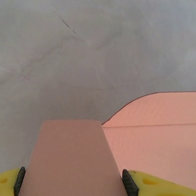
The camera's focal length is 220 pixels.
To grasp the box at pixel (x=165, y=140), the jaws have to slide right.
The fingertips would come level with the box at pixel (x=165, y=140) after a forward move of 7.0 cm.
